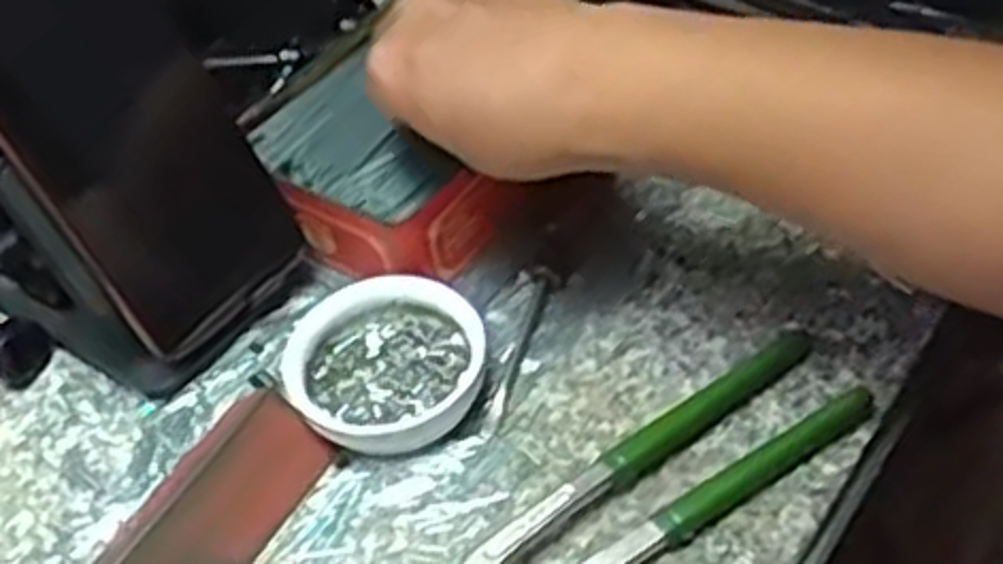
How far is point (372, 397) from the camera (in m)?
0.463
